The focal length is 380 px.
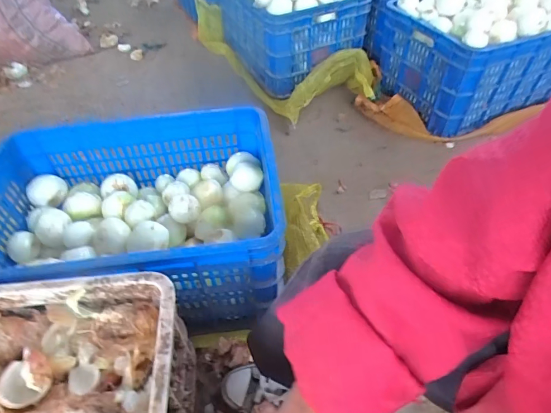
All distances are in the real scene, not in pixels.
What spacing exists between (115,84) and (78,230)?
0.56m

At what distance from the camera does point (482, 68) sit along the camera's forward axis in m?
0.83

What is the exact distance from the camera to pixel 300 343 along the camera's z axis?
273 mm

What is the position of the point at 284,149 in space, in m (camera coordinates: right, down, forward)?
(0.024, -0.148, 0.987)

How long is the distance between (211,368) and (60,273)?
0.31 m

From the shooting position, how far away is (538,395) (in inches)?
8.24

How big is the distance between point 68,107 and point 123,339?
788 mm

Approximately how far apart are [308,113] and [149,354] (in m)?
0.77

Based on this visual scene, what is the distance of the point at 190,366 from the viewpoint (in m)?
0.57

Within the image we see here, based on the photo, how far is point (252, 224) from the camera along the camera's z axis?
646 mm

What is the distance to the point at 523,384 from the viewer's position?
0.22 metres

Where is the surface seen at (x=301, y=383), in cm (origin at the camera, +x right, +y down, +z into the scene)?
(1.8, 12.1, 26.1)

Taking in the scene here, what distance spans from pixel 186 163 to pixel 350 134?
1.529 ft

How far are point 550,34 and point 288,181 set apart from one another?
61.5cm

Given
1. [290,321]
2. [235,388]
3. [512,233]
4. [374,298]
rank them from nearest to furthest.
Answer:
[512,233] → [374,298] → [290,321] → [235,388]

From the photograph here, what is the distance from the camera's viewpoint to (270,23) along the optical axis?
0.89 meters

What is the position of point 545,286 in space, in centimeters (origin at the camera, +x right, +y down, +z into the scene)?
(13.1, 3.9, 19.1)

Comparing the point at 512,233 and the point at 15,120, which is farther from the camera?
the point at 15,120

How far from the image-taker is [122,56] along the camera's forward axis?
3.435 feet

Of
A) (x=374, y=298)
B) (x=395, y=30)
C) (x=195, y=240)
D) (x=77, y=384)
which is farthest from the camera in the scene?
(x=395, y=30)

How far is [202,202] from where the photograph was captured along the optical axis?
71.6 cm

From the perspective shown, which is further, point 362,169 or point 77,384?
point 362,169

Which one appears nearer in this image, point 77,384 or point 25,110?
point 77,384
